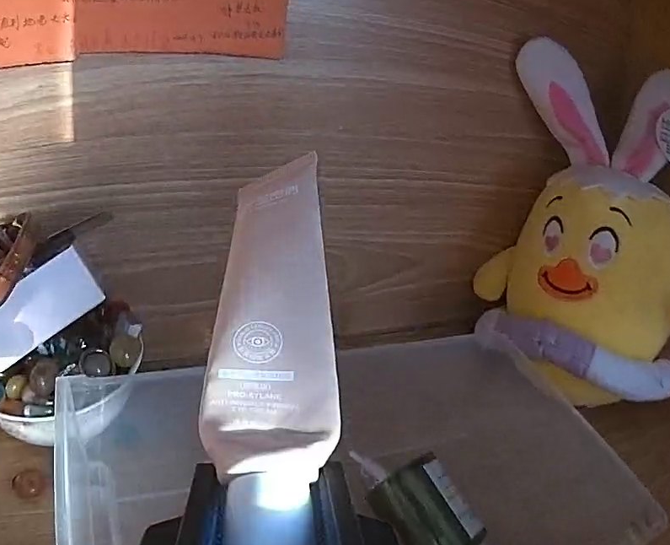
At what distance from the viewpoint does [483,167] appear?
1.314ft

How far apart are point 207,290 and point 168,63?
0.157 m

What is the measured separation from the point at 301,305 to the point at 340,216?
0.238 metres

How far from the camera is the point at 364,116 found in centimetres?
34.2

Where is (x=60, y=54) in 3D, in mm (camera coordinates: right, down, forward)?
(-148, -129, 244)

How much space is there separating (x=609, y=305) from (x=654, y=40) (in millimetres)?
255

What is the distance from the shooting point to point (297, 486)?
104mm

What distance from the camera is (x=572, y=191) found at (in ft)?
1.158

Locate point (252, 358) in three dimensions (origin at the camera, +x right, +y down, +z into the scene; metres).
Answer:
(-0.020, 0.021, 0.125)

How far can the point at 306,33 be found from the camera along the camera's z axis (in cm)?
29.9

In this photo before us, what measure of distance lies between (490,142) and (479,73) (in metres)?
0.058

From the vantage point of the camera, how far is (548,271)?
1.175 feet

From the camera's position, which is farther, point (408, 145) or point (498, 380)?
point (408, 145)

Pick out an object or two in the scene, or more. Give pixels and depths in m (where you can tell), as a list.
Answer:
- clear bin (566, 428)
- pink tube (275, 318): 0.134 m
- dark bottle (427, 508): 0.218 m

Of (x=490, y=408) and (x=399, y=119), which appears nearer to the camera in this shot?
(x=490, y=408)

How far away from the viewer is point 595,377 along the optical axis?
1.004 ft

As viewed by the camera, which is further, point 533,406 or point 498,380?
point 498,380

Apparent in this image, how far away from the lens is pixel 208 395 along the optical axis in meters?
0.118
